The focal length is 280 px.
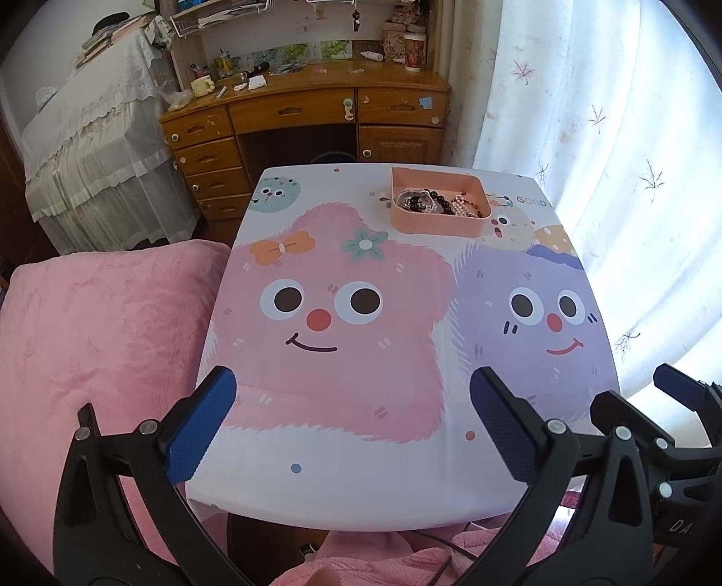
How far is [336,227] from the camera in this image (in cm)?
47.8

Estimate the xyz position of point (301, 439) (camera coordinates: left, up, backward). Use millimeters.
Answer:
(64, -190, -295)

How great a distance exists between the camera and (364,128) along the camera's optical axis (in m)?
0.951

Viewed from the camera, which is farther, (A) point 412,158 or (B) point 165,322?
(A) point 412,158

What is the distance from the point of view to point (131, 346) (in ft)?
1.614

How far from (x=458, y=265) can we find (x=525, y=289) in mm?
124

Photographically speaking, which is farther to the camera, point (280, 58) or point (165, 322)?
point (280, 58)

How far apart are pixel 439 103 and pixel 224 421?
1.115m

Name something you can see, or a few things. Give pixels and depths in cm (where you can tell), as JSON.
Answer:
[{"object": "cloth-covered cabinet", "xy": [90, 148]}, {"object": "pink blanket", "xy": [90, 342]}, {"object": "white curtain", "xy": [609, 180]}, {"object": "cartoon-printed table", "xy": [361, 473], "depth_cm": 27.0}, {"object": "pink tray", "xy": [440, 224], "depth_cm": 43.9}, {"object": "wooden desk", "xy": [307, 112], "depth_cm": 89.0}]

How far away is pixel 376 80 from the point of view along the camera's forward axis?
806 mm

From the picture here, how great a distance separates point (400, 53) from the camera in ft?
3.096

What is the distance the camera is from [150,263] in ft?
2.000

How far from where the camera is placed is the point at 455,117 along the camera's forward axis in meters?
0.842

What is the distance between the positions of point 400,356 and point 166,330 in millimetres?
530

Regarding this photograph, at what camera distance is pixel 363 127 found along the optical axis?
94.8 centimetres

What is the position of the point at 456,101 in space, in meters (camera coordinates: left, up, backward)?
(-0.369, 0.654, -0.793)

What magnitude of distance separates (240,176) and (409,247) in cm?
100.8
